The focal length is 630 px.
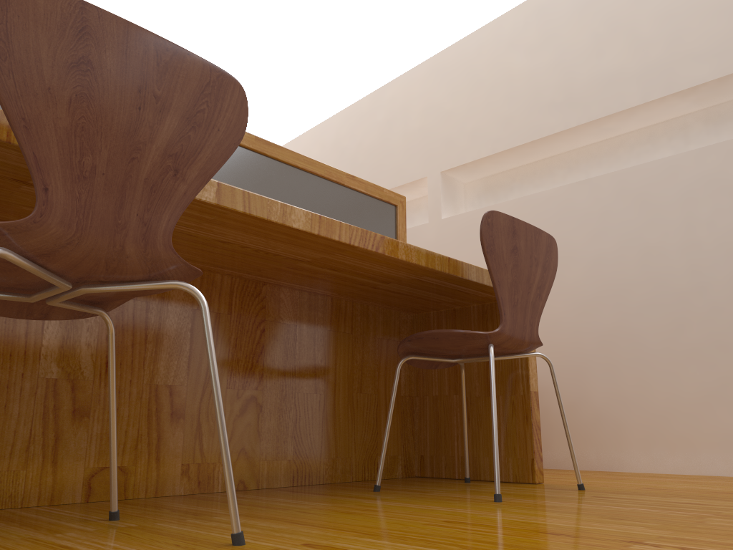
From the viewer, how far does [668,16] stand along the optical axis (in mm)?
2616

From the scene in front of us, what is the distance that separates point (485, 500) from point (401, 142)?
8.13ft

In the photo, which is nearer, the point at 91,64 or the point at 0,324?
the point at 91,64

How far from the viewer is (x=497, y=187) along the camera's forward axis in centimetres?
332

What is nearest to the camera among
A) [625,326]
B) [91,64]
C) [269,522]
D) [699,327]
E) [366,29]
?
[91,64]

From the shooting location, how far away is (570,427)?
2.60 meters

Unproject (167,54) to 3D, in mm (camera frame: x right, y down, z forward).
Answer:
(-279, -310, 891)

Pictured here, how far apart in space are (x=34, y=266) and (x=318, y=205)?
4.38 feet

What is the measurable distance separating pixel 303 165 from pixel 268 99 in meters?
2.93

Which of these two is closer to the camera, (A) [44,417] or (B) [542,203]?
(A) [44,417]

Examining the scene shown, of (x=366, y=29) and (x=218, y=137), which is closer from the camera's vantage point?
(x=218, y=137)

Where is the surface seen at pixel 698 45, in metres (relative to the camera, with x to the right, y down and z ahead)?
(1.31, -0.91, 2.51)

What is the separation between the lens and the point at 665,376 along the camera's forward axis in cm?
238

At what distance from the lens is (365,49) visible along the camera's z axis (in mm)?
4098

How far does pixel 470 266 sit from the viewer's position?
1.78 metres

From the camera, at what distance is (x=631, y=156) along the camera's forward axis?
2847mm

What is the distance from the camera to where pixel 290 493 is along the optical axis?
1.58 metres

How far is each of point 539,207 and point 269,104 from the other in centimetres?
260

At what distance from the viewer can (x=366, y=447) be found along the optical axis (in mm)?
1999

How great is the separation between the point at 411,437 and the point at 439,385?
0.20 m

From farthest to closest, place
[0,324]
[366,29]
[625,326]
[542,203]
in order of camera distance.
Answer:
[366,29]
[542,203]
[625,326]
[0,324]

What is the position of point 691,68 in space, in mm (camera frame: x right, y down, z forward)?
(1286, -818, 2515)

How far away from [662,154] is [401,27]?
72.9 inches
